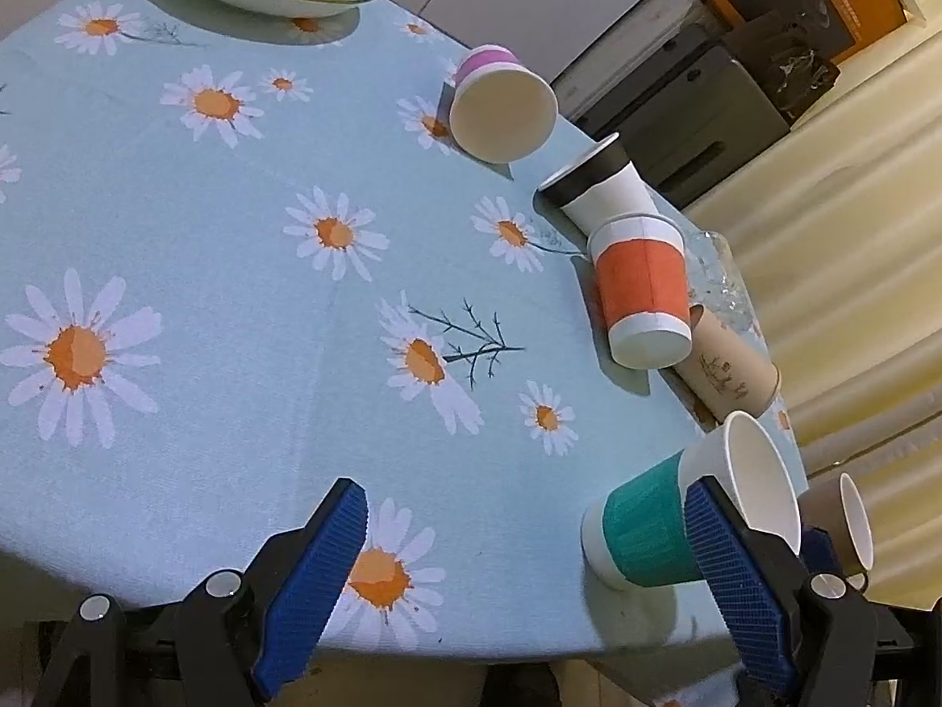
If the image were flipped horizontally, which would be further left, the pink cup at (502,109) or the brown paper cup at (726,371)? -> The brown paper cup.
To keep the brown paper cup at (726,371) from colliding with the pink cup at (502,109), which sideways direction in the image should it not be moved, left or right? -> Left.
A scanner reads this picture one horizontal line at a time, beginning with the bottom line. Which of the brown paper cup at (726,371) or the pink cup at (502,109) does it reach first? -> The brown paper cup.
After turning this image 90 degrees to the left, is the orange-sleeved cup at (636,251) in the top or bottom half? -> Top.
